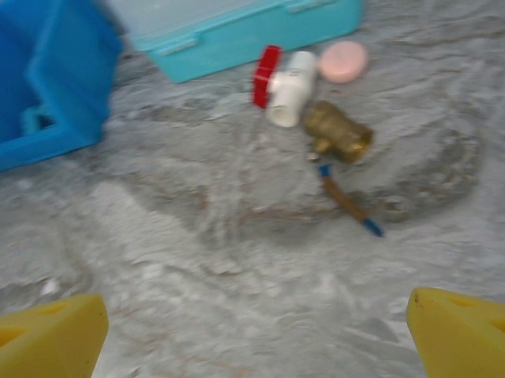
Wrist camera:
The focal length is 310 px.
Judging by the image, how wide do you think the pink disc at (343, 63) is?
[A] 5 cm
[B] 12 cm
[C] 3 cm
[D] 8 cm
Answer: A
Find the depth of the pink disc at (343, 63).
[A] 16 cm
[B] 31 cm
[C] 8 cm
[D] 62 cm
Answer: B
What's the camera depth reading for the pale blue case at (238, 32)?
[A] 9 cm
[B] 4 cm
[C] 17 cm
[D] 34 cm
Answer: D
